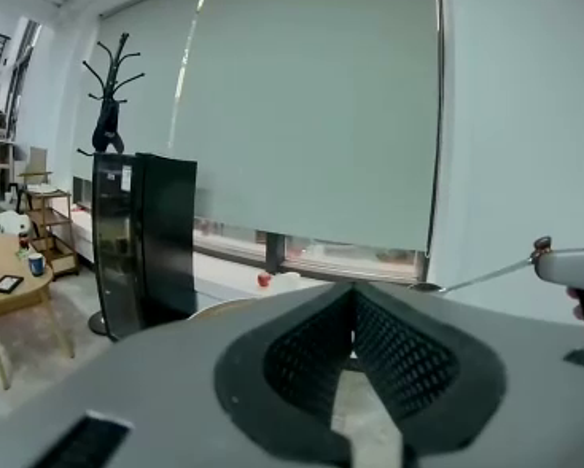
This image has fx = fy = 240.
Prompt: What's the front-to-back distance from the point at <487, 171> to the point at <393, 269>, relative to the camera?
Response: about 28.1 inches

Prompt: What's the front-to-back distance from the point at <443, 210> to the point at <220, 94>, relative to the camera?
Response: about 15.4 inches

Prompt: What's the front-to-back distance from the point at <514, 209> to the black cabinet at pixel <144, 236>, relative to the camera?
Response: about 11.9 inches

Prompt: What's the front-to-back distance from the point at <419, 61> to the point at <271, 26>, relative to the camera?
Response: about 9.5 inches

